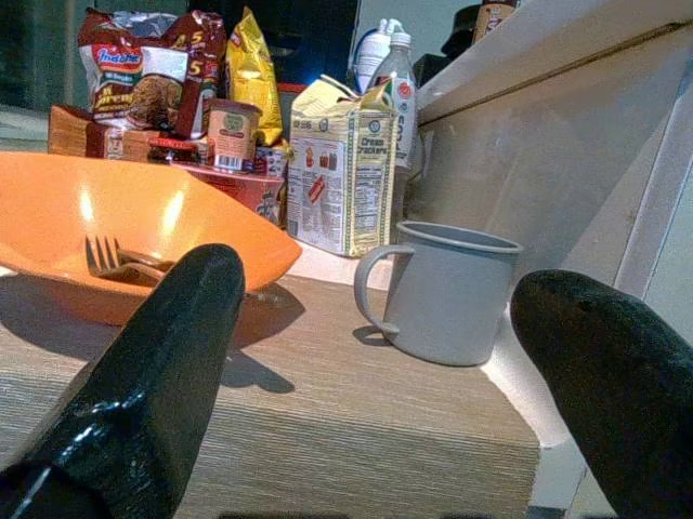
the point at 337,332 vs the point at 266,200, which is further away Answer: point at 266,200
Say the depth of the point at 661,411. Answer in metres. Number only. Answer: 0.064
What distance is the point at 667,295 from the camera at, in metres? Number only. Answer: 0.193
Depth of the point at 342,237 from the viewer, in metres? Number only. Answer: 0.538
